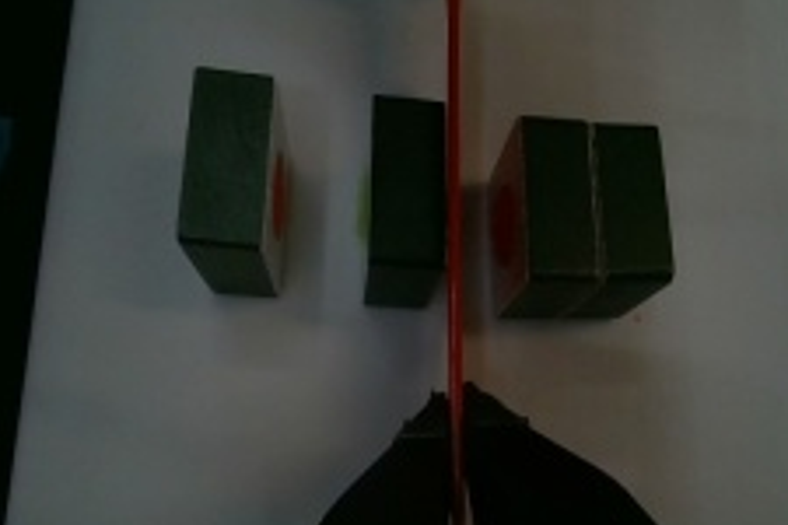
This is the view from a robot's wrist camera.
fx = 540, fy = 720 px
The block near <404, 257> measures 1.7 cm across.
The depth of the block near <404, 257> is 12.7 cm.
